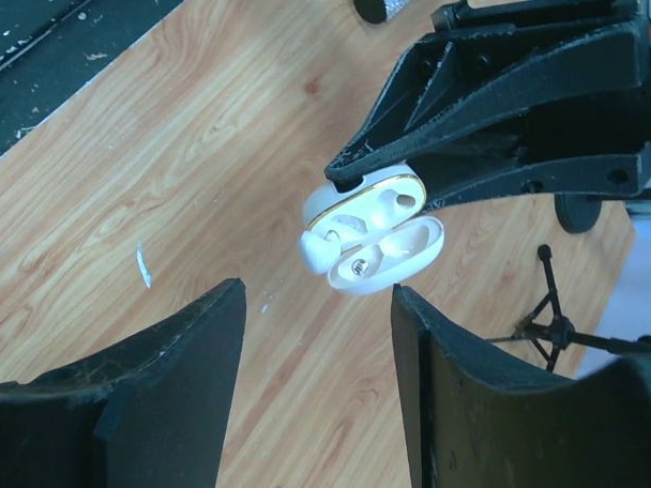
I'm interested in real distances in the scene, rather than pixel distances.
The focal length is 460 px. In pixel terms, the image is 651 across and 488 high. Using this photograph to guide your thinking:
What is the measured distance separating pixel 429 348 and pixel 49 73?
1.093ft

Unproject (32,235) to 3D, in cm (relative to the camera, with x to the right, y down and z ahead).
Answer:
(-18.9, -0.5, 29.8)

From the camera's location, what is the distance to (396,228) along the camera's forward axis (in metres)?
0.195

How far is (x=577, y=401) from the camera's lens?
42 mm

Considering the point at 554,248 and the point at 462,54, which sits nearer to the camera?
the point at 462,54

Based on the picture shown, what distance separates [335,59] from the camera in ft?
1.381

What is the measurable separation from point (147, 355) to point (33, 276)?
0.261m

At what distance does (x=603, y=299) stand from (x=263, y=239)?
61.0 cm

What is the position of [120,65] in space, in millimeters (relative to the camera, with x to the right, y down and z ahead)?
(-143, -125, 321)

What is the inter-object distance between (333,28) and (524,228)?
35.8 centimetres

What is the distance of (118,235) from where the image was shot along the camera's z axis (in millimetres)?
327

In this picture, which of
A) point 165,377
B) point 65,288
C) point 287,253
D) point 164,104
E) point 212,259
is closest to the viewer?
point 165,377

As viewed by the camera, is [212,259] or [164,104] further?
[212,259]

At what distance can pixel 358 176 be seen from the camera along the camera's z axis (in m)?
0.193

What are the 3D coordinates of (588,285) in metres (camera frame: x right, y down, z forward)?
(0.407, 0.064, 0.699)

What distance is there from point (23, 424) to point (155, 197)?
12.25 inches

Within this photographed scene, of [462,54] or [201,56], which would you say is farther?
[201,56]

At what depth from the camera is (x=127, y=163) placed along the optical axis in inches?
12.90

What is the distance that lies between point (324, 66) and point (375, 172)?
0.856ft

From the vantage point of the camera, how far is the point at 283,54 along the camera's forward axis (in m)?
0.391

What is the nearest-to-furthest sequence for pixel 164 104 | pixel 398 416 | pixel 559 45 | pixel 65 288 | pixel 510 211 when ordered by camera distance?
pixel 559 45
pixel 65 288
pixel 164 104
pixel 398 416
pixel 510 211

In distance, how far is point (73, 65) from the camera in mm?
320

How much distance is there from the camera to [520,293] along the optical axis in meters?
0.602
